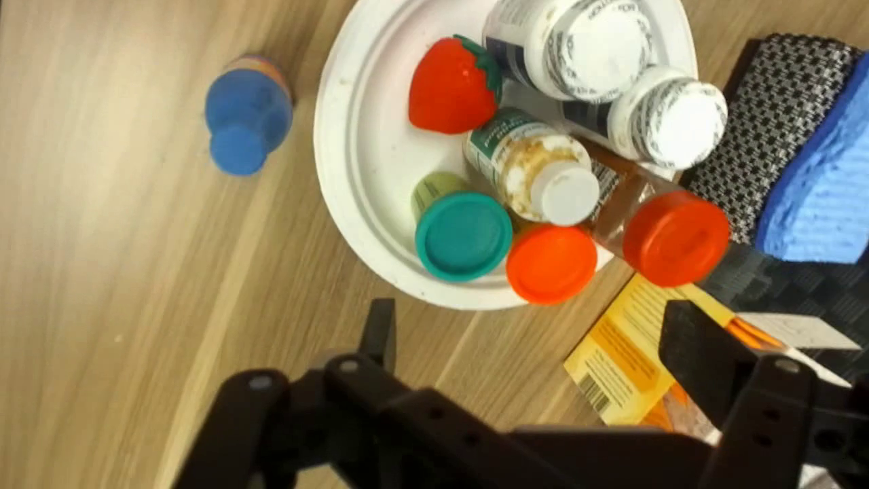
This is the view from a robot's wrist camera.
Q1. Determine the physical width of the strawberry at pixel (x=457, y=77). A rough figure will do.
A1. 43 millimetres

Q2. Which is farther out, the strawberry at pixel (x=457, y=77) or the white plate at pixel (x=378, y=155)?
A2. the white plate

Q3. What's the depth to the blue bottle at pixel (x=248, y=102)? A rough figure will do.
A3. 177 millimetres

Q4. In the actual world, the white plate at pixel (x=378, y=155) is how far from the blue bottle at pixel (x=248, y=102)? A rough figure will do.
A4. 106 millimetres

